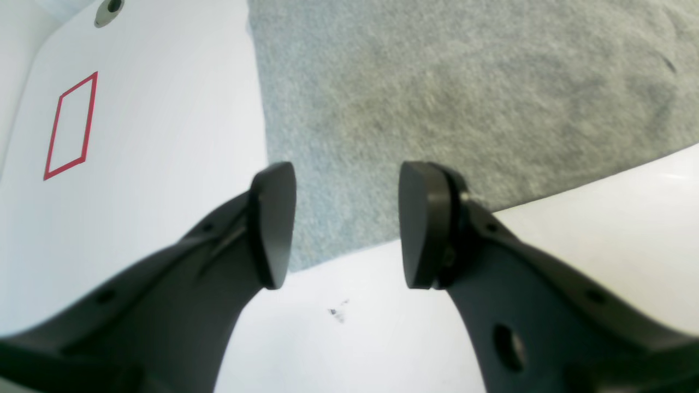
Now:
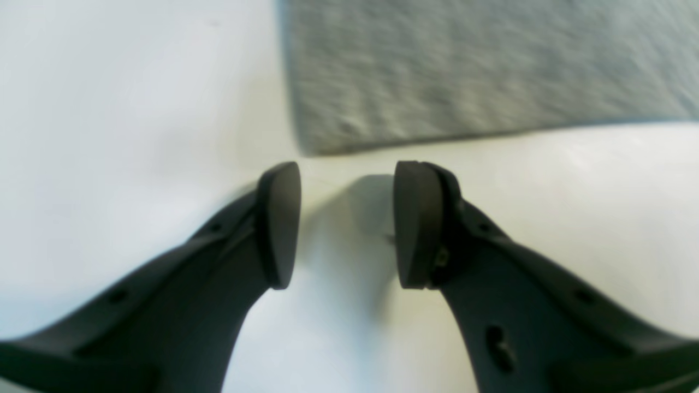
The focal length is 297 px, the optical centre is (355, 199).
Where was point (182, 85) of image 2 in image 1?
hidden
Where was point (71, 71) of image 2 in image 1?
hidden
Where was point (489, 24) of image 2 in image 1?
[365, 189]
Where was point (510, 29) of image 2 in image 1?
[376, 189]
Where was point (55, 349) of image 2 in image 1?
on the gripper
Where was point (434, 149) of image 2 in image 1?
[348, 257]
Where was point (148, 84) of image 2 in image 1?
hidden
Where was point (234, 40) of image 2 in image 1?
hidden
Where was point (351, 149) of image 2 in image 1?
[309, 265]
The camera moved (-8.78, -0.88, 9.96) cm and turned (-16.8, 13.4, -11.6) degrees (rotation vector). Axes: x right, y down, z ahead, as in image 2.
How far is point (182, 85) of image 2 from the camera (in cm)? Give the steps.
Match in image 1: hidden, so can't triangulate
Depth by eye ≈ 12.4 cm
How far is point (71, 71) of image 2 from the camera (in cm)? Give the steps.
Match in image 1: hidden, so can't triangulate
Depth by eye ≈ 12.9 cm
